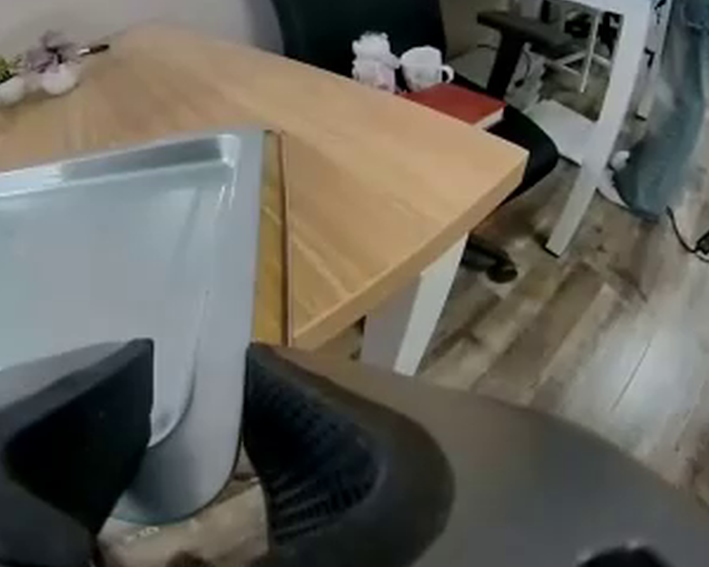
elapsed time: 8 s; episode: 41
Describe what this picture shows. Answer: A black gripper is at the edge of a grey metal tray beside a wooden table, with a white mug, a red item and small flowers on the table, and an office chair and a person's leg in the background.
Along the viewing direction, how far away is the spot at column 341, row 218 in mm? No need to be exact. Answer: 192 millimeters.
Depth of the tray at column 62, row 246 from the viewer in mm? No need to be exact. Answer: 159 millimeters.
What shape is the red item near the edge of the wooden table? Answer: It is a flat rectangular block shape, like a book.
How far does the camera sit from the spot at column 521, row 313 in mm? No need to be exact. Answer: 1037 millimeters.
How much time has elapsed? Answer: 8 s
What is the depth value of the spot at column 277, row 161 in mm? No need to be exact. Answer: 220 millimeters.
